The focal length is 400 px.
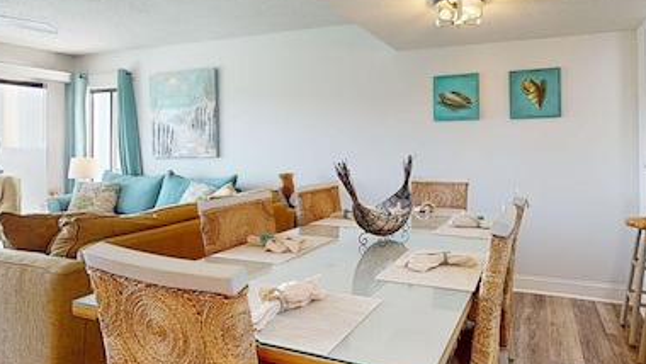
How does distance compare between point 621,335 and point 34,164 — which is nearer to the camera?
point 621,335

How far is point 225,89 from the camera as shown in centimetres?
470

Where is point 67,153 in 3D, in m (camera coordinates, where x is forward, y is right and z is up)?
(5.84, -3.28, 0.42)

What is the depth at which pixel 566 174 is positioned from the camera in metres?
3.04

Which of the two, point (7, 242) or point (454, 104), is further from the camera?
point (454, 104)

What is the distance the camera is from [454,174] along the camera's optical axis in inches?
138

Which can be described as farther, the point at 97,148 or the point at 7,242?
the point at 97,148

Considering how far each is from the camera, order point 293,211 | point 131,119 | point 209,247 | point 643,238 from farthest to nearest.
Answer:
1. point 131,119
2. point 293,211
3. point 643,238
4. point 209,247

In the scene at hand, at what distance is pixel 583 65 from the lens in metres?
2.87

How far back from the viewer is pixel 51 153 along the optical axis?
5714 mm

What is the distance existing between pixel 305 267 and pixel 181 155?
12.6ft

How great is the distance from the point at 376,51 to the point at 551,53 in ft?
5.21

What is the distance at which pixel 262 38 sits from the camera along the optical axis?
439 cm

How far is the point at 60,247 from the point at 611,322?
10.9 feet

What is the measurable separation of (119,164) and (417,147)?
3991 millimetres

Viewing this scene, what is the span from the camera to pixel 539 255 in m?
3.20

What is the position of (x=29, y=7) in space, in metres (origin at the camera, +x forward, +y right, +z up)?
(3.77, -2.49, 1.55)

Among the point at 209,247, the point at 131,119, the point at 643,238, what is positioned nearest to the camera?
the point at 209,247

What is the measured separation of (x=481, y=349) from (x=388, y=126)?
9.22ft

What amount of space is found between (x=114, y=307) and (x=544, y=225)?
10.5 feet

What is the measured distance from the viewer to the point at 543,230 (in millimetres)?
3168

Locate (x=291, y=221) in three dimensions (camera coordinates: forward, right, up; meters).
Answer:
(3.22, -0.21, -0.29)

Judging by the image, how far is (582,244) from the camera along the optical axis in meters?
3.02
